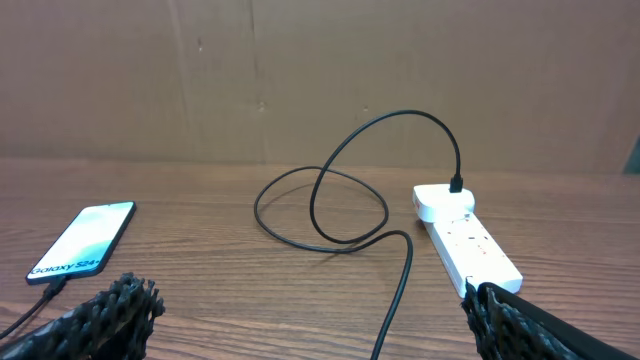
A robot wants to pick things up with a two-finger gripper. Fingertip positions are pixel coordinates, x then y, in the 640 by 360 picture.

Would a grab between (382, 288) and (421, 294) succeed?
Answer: Yes

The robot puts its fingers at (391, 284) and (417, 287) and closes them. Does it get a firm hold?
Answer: Yes

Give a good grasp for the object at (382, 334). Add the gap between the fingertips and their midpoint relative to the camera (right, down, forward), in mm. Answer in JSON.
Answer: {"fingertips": [[382, 294], [418, 296]], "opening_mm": 35, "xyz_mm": [83, 116, 322]}

